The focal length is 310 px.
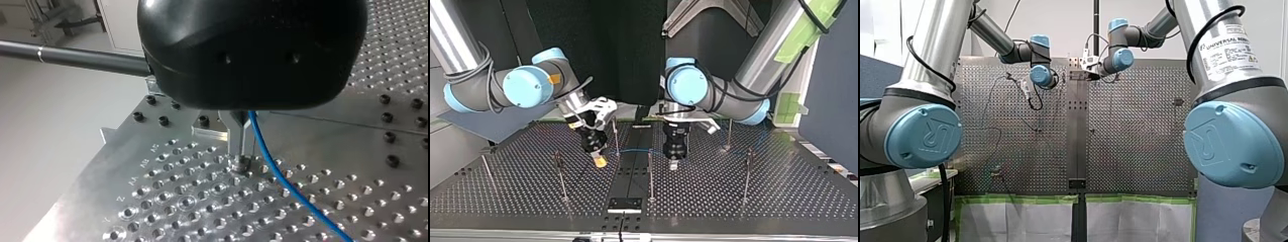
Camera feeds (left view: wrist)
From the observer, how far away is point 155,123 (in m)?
0.315

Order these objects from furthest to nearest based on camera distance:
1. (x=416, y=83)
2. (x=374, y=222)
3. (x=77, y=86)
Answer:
1. (x=77, y=86)
2. (x=416, y=83)
3. (x=374, y=222)

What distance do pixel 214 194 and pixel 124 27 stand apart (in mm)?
1752

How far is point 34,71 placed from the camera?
181.7 centimetres

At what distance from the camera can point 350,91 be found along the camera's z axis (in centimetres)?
33.8

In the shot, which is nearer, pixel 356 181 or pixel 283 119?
pixel 356 181

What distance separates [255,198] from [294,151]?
0.205 ft

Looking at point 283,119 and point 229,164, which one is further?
point 283,119

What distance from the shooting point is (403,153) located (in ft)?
0.870

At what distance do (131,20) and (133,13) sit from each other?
0.047 metres

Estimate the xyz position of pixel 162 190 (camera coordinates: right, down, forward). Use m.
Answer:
(-0.044, 0.051, 0.249)

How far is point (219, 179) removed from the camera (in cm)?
25.6

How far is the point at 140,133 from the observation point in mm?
305

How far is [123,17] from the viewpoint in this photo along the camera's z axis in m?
1.746

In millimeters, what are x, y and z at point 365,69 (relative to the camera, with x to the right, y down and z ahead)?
(178, -69, 367)

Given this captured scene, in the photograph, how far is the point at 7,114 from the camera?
1.531 m

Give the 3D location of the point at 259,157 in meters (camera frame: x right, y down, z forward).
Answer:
(0.038, 0.025, 0.270)

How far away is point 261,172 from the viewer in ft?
0.846

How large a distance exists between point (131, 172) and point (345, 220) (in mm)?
175

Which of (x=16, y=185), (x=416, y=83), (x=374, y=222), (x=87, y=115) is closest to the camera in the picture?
(x=374, y=222)

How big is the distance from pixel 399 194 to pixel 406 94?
0.466 ft

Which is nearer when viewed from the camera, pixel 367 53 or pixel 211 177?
pixel 211 177

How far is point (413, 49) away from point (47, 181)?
4.118ft
